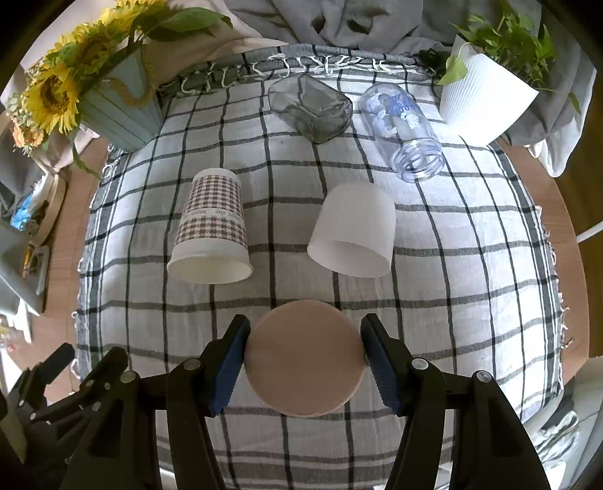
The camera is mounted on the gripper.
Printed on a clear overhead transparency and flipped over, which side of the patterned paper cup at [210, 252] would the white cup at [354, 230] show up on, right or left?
left
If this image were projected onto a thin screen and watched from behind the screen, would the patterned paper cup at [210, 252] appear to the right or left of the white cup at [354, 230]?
right
